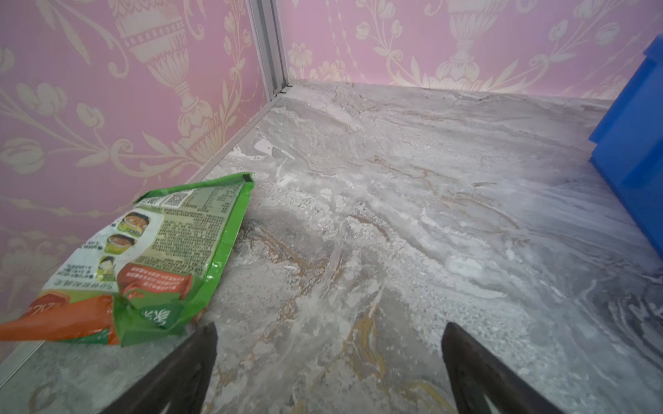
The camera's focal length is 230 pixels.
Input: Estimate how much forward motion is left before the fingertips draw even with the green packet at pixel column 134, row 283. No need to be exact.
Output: In the gripper's forward direction, the gap from the tips to the green packet measures 5 centimetres.
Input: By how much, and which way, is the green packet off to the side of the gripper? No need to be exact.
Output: The horizontal offset in the image from the tool tip to the green packet is 12 centimetres left.
